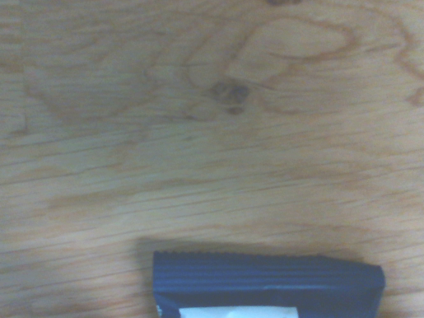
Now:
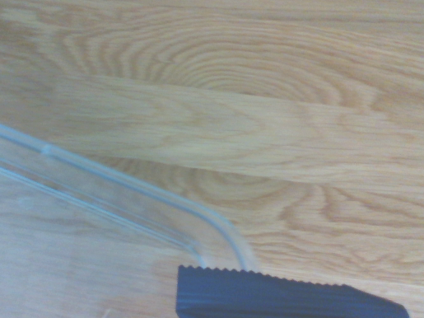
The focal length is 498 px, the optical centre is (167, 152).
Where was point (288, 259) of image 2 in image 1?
out of view
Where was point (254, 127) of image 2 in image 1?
out of view
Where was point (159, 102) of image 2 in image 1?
out of view
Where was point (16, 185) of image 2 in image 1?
out of view
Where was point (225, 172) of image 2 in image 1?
out of view
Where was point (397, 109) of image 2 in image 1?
out of view
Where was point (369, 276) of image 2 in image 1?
out of view
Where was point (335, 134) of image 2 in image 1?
out of view
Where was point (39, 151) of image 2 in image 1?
out of view
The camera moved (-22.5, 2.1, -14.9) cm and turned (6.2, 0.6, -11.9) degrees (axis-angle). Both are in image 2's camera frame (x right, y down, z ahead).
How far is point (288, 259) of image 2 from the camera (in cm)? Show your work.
Same point in image 1: out of view, so can't triangulate
Depth ≈ 29.2 cm
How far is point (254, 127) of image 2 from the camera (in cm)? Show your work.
Same point in image 1: out of view, so can't triangulate
Depth ≈ 30.5 cm
